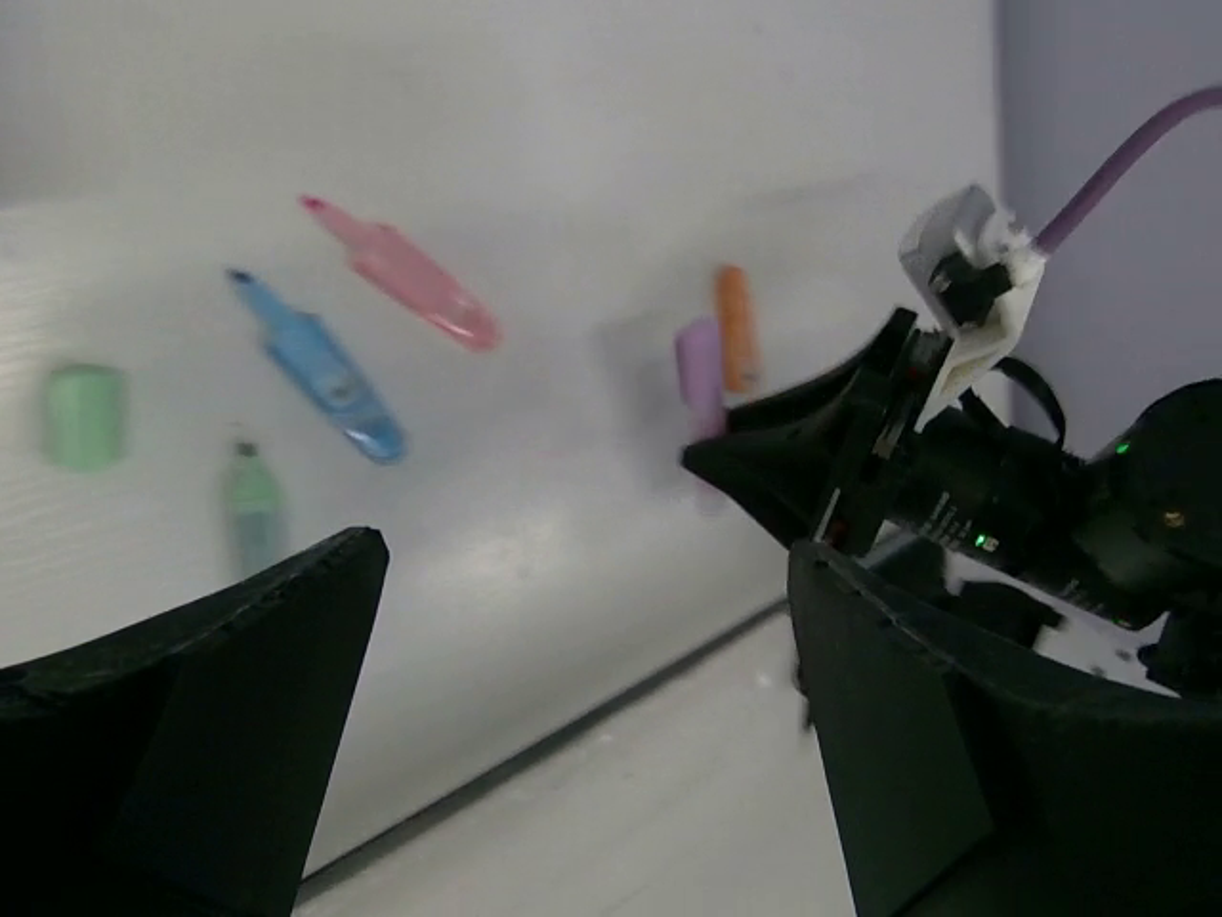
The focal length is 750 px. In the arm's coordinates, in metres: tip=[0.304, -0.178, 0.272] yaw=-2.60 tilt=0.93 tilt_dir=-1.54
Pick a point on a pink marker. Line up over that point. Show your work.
Pink marker: pixel (384, 256)
Spot straight below the gripper: (310, 447)
Gap right in the picture: about 0.035 m
Gap up in the picture: about 0.093 m
Picture right, in the arm's axes = (cos(yaw), sin(yaw)) = (cos(-2.60), sin(-2.60)) = (-0.857, -0.516)
Picture up, in the arm's axes = (-sin(yaw), cos(yaw)) = (0.516, -0.857)
Move = gap right * picture right + gap up * picture up = 0.035 * (-0.857, -0.516) + 0.093 * (0.516, -0.857) = (0.018, -0.098) m
Goal = tip + move = (0.304, -0.178) + (0.018, -0.098) = (0.322, -0.276) m
Distance to move = sqrt(0.018^2 + (-0.098)^2) = 0.100 m
Lined up before moving (within 0.02 m)? 0.100 >= 0.02, so no
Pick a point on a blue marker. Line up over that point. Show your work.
Blue marker: pixel (298, 342)
Spot straight below the gripper: (310, 447)
Gap right in the picture: about -0.006 m
Gap up in the picture: about 0.050 m
Picture right, in the arm's axes = (cos(yaw), sin(yaw)) = (cos(-2.60), sin(-2.60)) = (-0.857, -0.516)
Picture up, in the arm's axes = (-sin(yaw), cos(yaw)) = (0.516, -0.857)
Move = gap right * picture right + gap up * picture up = -0.006 * (-0.857, -0.516) + 0.050 * (0.516, -0.857) = (0.031, -0.040) m
Goal = tip + move = (0.304, -0.178) + (0.031, -0.040) = (0.335, -0.218) m
Distance to move = sqrt(0.031^2 + (-0.040)^2) = 0.051 m
Lined up before moving (within 0.02 m)? 0.051 >= 0.02, so no
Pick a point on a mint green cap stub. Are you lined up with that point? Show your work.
Mint green cap stub: pixel (86, 396)
Spot straight below the gripper: (310, 447)
Gap right in the picture: about -0.089 m
Gap up in the picture: about 0.027 m
Picture right, in the arm's axes = (cos(yaw), sin(yaw)) = (cos(-2.60), sin(-2.60)) = (-0.857, -0.516)
Picture up, in the arm's axes = (-sin(yaw), cos(yaw)) = (0.516, -0.857)
Move = gap right * picture right + gap up * picture up = -0.089 * (-0.857, -0.516) + 0.027 * (0.516, -0.857) = (0.090, 0.023) m
Goal = tip + move = (0.304, -0.178) + (0.090, 0.023) = (0.394, -0.155) m
Distance to move = sqrt(0.090^2 + 0.023^2) = 0.093 m
Lined up (within 0.02 m)? 0.093 >= 0.02, so no
